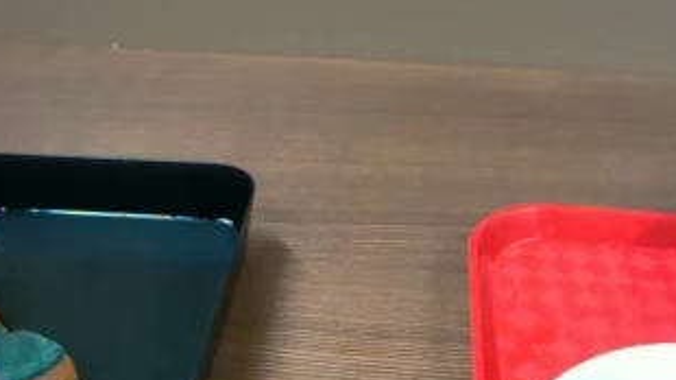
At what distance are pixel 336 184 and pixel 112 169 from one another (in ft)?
0.45

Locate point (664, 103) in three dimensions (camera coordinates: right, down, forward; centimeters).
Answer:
(25.7, -6.8, 54.7)

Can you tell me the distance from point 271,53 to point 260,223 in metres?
0.25

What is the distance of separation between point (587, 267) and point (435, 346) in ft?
0.34

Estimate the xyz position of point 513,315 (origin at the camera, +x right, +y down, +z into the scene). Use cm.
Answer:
(8.6, 6.1, 34.8)

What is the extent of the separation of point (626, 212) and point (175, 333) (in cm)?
25.0

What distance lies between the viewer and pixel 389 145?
491 mm

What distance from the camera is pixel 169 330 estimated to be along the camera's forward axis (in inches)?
13.24

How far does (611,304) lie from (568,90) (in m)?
0.26

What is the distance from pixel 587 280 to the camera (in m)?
0.37

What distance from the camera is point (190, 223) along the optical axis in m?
0.40

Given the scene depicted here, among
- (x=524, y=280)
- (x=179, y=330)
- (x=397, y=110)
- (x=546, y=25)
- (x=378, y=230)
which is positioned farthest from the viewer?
(x=546, y=25)

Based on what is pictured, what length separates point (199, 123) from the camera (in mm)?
517

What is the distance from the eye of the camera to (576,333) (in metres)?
0.34

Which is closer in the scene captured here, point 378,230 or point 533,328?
point 533,328

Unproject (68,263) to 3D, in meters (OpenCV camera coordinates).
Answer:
(-0.140, 0.038, 0.375)

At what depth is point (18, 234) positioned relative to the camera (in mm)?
397

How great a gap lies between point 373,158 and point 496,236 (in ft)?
0.38

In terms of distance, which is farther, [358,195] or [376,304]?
[358,195]

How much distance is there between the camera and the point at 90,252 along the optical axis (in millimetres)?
384

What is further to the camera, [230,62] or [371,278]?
[230,62]

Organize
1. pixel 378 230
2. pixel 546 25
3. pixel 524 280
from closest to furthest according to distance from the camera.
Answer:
pixel 524 280 → pixel 378 230 → pixel 546 25

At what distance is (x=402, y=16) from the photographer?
59.6 cm
